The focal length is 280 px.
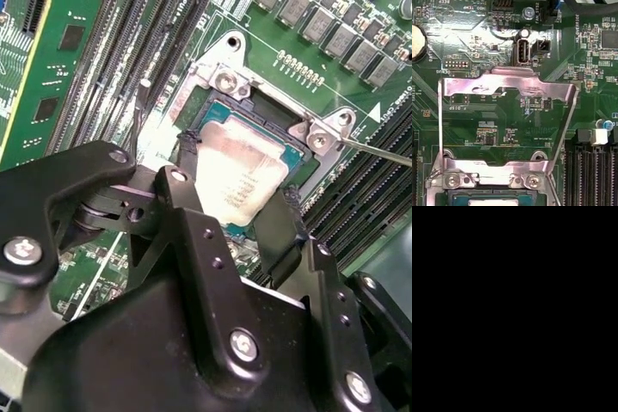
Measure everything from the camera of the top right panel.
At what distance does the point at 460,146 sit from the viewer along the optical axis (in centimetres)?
16.0

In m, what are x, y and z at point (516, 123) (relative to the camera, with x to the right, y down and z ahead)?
(0.001, 0.013, 0.168)

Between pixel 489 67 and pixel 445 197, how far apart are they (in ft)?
0.26

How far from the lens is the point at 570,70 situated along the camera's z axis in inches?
6.99

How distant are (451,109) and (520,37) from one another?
57 mm

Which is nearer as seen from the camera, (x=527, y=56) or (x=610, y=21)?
(x=527, y=56)

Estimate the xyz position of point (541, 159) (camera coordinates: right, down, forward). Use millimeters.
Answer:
(16, 34, 169)

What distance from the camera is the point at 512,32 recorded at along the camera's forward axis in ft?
0.56

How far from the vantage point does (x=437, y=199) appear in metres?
0.15

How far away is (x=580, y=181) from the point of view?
169mm

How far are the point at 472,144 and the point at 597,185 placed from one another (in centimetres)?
7.8

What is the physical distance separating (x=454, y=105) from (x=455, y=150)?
2.6cm

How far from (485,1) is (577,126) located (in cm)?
9.4

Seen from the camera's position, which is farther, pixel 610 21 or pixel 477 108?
pixel 610 21

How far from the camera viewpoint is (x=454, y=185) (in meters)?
0.15

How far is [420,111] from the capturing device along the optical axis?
0.517ft

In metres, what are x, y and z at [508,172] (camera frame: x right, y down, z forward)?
(-0.004, 0.040, 0.159)

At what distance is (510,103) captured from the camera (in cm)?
16.8

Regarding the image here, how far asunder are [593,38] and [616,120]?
0.05 meters

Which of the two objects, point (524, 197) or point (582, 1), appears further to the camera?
point (582, 1)

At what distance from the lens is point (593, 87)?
0.18m
